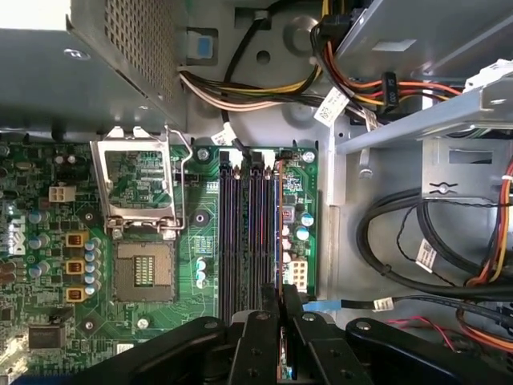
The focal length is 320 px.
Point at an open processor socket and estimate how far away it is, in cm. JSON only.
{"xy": [143, 272], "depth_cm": 21.6}
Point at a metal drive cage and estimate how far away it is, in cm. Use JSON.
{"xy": [416, 47], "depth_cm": 16.5}
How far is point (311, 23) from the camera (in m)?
0.23
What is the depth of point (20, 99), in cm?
13.6
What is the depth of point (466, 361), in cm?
8.4
